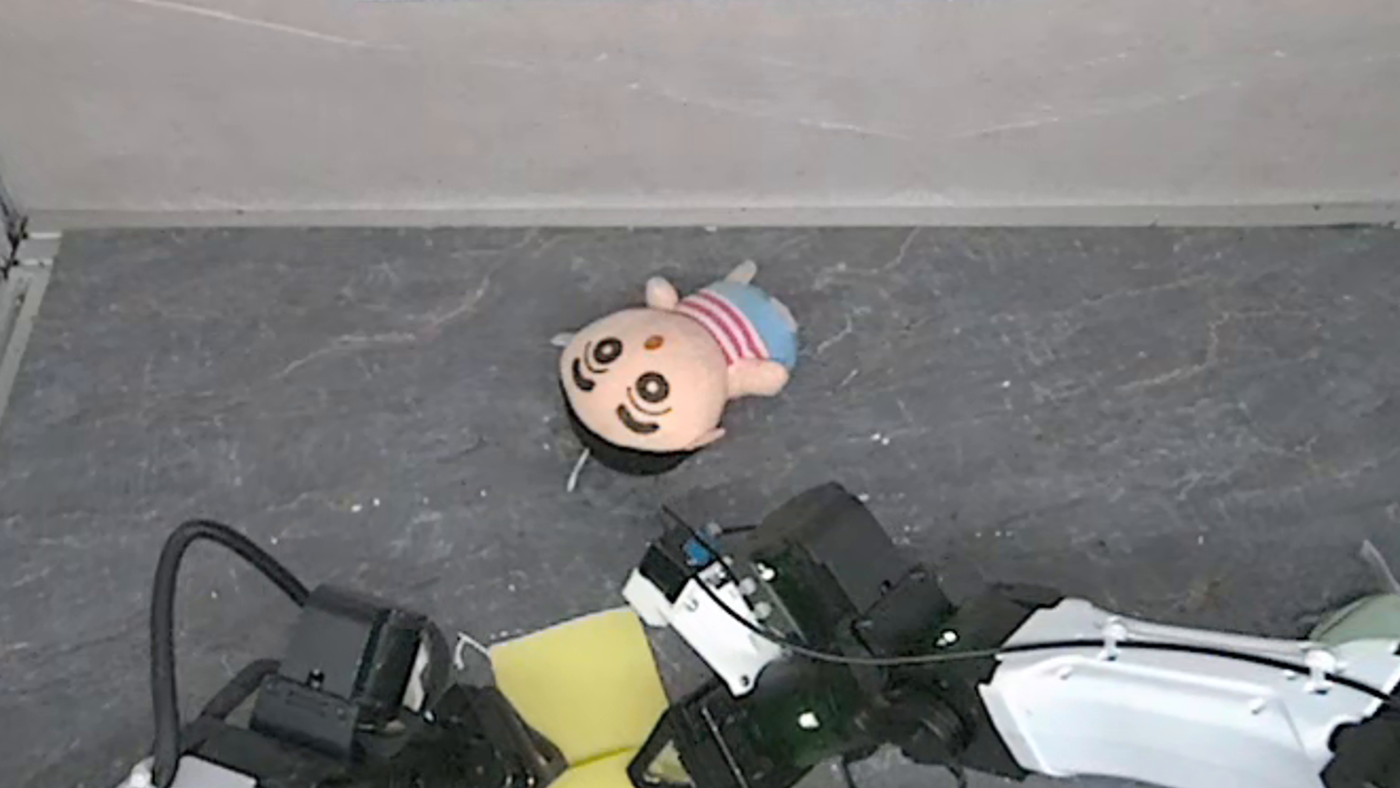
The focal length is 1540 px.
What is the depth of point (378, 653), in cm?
73.4
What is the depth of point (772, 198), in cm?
126.9
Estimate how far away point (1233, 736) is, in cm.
56.0
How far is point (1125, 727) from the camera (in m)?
0.611
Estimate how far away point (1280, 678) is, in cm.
55.7
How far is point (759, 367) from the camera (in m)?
1.067
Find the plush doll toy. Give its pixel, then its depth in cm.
(651, 384), 102.2 cm
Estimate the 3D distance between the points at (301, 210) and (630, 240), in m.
0.277
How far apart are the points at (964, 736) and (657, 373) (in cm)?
40.5
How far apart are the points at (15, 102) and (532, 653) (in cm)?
60.4
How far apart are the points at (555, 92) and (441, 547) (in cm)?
36.4
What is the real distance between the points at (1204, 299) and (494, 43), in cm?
57.7
